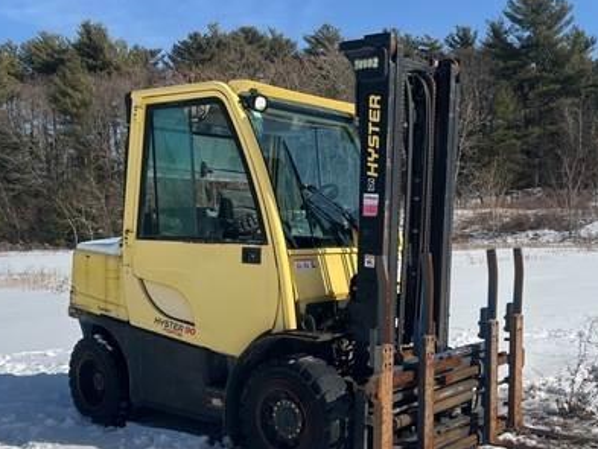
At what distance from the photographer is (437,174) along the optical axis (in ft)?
17.9

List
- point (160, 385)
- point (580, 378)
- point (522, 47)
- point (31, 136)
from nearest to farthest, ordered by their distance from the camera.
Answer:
point (160, 385) < point (580, 378) < point (31, 136) < point (522, 47)

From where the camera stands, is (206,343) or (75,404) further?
(75,404)

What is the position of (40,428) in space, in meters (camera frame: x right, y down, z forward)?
(-2.04, 1.62, 6.42)

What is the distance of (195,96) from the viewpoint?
18.2 feet

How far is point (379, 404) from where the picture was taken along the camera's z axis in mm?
4544

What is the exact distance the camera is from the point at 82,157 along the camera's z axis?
4141cm

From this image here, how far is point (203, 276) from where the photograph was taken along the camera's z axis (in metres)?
5.54

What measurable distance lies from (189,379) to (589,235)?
108 ft

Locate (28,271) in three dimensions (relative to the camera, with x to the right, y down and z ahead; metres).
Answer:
(-7.09, 1.27, 21.67)

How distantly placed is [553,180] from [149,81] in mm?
24758

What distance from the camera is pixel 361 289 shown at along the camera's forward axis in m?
4.92

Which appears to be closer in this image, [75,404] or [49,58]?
[75,404]

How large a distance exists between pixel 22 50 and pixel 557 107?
32831 mm

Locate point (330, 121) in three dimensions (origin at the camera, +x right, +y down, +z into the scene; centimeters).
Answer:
(23, -74, 582)

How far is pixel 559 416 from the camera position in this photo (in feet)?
20.6

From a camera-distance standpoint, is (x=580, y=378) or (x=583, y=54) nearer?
(x=580, y=378)

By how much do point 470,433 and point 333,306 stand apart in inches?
53.5

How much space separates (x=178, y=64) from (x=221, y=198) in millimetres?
41559

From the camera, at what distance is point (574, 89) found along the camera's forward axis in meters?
50.3

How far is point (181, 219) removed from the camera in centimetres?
573

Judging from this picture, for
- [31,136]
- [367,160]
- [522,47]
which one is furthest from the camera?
[522,47]

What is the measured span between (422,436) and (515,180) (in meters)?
47.5
